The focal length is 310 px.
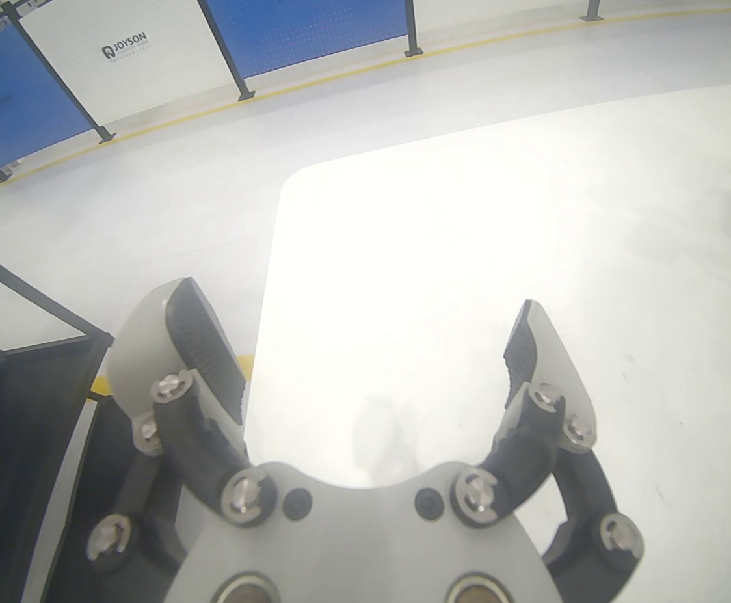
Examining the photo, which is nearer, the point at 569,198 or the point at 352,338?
the point at 352,338

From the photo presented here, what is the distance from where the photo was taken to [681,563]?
0.154 metres

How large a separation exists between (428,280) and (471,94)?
2.052 m

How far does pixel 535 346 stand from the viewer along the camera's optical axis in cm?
9.9

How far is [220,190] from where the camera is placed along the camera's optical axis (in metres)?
1.751

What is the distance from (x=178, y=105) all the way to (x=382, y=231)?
10.350 ft

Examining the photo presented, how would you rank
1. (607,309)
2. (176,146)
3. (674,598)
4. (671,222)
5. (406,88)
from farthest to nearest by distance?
(176,146)
(406,88)
(671,222)
(607,309)
(674,598)

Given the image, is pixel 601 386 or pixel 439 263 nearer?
pixel 601 386

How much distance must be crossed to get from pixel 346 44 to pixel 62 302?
2.566 m

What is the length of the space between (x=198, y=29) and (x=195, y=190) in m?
1.388

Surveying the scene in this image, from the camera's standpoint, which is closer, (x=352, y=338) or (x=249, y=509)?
(x=249, y=509)

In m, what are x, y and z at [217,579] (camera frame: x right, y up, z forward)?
(-0.024, -0.046, 0.050)

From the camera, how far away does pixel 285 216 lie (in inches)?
15.91

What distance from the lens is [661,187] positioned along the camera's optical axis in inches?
11.78

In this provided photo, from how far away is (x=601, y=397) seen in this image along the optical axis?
0.213m

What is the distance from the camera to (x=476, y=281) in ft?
0.949

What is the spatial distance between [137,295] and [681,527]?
1.747m

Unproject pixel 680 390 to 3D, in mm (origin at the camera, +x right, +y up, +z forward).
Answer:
(220, -63, 202)

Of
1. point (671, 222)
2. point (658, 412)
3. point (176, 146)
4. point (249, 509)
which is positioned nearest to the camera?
point (249, 509)

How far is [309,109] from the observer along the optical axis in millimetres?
2121

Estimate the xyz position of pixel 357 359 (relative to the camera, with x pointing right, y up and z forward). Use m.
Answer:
(-0.007, -0.050, 0.271)

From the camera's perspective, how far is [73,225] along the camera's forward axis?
1.903 m

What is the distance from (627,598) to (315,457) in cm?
20.2
